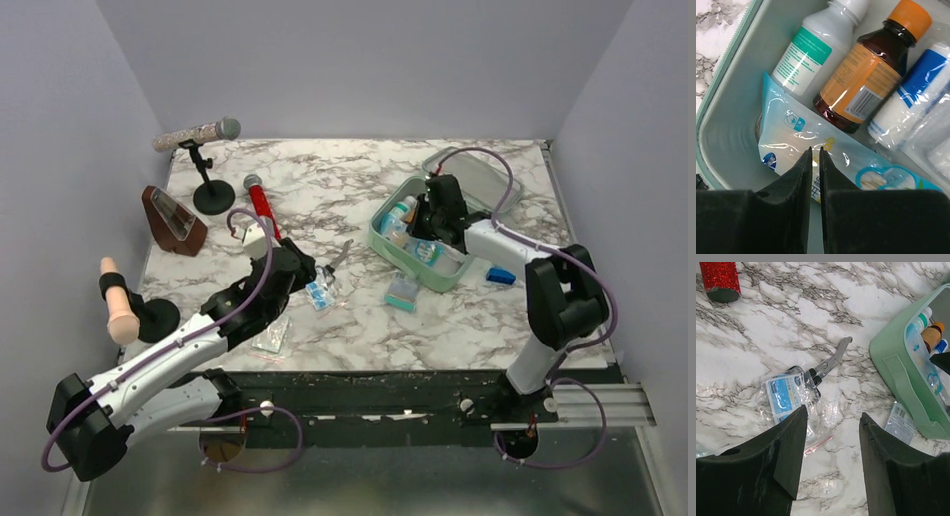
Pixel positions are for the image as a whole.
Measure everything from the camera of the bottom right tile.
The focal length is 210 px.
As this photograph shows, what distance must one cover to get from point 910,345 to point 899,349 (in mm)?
70

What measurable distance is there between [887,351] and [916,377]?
6.4 cm

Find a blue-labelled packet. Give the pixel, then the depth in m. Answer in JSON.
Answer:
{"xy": [786, 394], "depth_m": 0.288}

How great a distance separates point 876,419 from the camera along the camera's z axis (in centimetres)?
36.9

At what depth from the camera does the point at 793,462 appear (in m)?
0.110

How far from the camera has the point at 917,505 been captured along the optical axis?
0.140 feet

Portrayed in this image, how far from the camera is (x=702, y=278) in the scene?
0.253 metres

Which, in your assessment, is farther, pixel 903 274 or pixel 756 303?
pixel 903 274

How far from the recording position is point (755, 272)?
1.003ft

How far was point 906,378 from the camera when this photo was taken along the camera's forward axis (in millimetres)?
328

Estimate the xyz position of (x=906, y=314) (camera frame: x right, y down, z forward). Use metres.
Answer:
(0.148, -0.133, 0.357)

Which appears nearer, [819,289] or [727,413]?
[727,413]

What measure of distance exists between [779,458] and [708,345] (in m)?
0.236

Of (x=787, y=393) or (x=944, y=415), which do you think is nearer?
(x=787, y=393)

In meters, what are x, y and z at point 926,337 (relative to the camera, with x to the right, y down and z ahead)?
(0.202, -0.102, 0.391)

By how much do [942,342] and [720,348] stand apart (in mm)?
423

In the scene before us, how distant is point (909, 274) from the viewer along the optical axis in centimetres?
46.6

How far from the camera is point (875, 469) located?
75 millimetres
